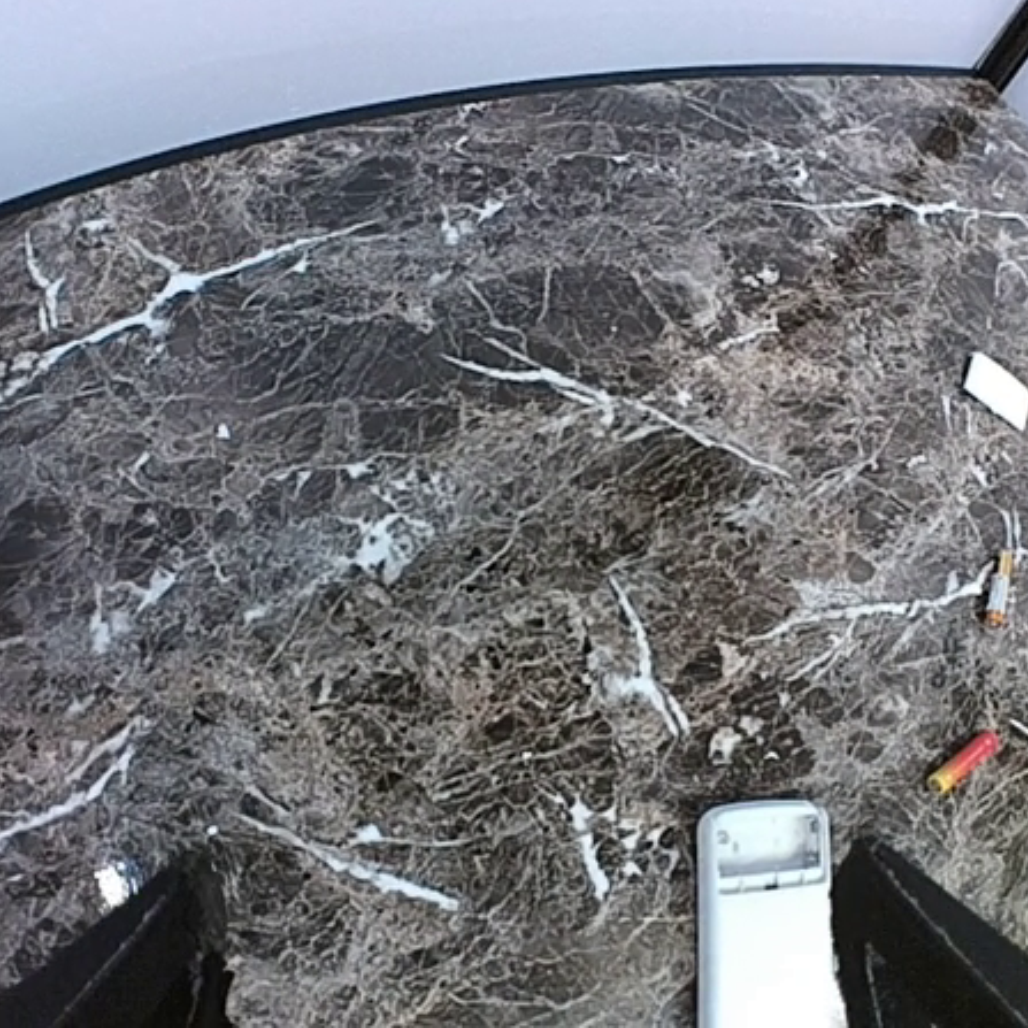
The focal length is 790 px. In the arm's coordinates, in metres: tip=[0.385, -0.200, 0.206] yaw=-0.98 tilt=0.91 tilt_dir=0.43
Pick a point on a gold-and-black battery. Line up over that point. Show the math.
Gold-and-black battery: pixel (996, 592)
Where the gripper would land: (419, 869)
Error right in the image ≈ 0.282 m
Error up in the image ≈ 0.112 m
Image right, in the arm's axes = (cos(yaw), sin(yaw)) = (cos(-0.98), sin(-0.98)) = (0.557, -0.830)
Image up, in the arm's axes = (-sin(yaw), cos(yaw)) = (0.830, 0.557)
Move = error right · image right + error up · image up = 0.282 · (0.557, -0.830) + 0.112 · (0.830, 0.557) = (0.250, -0.172) m
Target = tip + move = (0.385, -0.200) + (0.250, -0.172) = (0.635, -0.372) m
Length of the move = √(0.250² + (-0.172)²) = 0.303 m
Lined up already (within 0.02 m)? 0.303 ≥ 0.02, so no
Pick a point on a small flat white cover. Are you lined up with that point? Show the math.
Small flat white cover: pixel (994, 389)
Where the gripper would land: (419, 869)
Error right in the image ≈ 0.329 m
Error up in the image ≈ 0.242 m
Image right, in the arm's axes = (cos(yaw), sin(yaw)) = (cos(-0.98), sin(-0.98)) = (0.557, -0.830)
Image up, in the arm's axes = (-sin(yaw), cos(yaw)) = (0.830, 0.557)
Move = error right · image right + error up · image up = 0.329 · (0.557, -0.830) + 0.242 · (0.830, 0.557) = (0.384, -0.138) m
Target = tip + move = (0.385, -0.200) + (0.384, -0.138) = (0.769, -0.338) m
Length of the move = √(0.384² + (-0.138)²) = 0.408 m
Lined up (within 0.02 m)? 0.408 ≥ 0.02, so no
